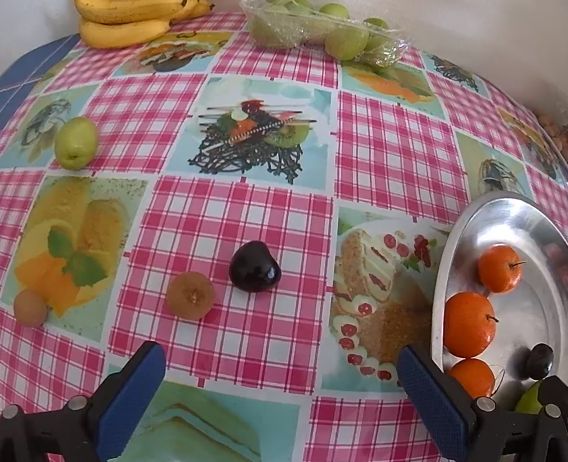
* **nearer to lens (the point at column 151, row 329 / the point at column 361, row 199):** The point at column 151, row 329
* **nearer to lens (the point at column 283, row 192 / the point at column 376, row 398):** The point at column 376, row 398
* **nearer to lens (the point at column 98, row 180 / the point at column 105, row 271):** The point at column 105, row 271
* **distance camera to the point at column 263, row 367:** 13.8 cm
